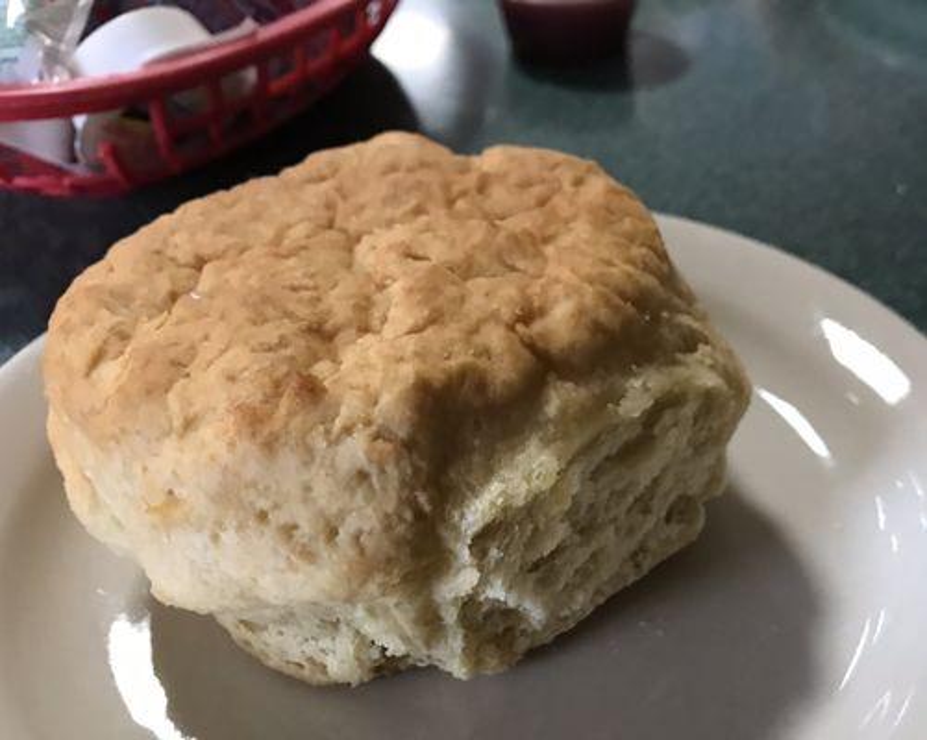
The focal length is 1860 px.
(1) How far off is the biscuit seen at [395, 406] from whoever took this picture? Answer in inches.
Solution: 9.0
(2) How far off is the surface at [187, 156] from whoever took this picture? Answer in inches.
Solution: 13.5
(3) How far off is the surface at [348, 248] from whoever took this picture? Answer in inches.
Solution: 10.1
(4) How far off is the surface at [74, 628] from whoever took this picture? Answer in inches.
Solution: 10.2
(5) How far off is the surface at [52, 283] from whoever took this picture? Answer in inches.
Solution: 12.9
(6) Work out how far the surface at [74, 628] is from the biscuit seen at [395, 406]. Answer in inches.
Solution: 2.5
